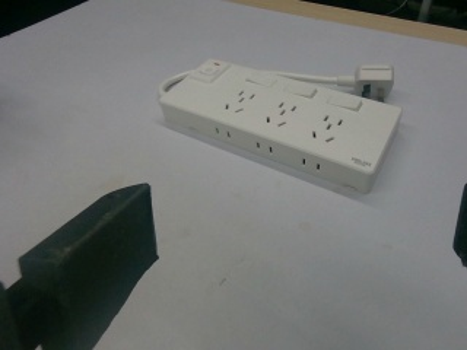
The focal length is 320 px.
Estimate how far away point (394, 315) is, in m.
0.188
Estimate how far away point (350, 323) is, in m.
0.187
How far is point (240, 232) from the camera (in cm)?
23.2
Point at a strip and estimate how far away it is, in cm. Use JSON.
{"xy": [282, 127], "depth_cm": 27.0}
